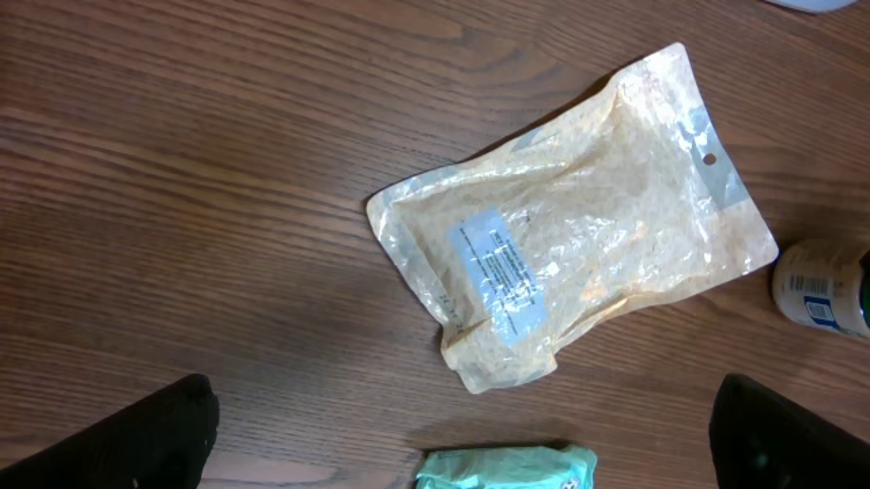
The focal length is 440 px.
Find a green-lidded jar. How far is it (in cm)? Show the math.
Position in the image: (820, 285)
Endpoints: (821, 239), (821, 328)
Size in pixels = 328 - 239 = 89 px
Actual size ≈ 6.5 cm
Depth = focal length * actual size / size in pixels = 440 * 6.5 / 89 = 32.1 cm
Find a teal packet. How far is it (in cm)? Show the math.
Position in the image: (526, 467)
Endpoints: (422, 467), (594, 467)
Size in pixels = 594 - 422 = 172 px
Actual size ≈ 11.3 cm
Depth = focal length * actual size / size in pixels = 440 * 11.3 / 172 = 28.9 cm
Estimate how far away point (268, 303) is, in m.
0.257
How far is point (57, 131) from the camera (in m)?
0.228
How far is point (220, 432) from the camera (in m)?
0.255
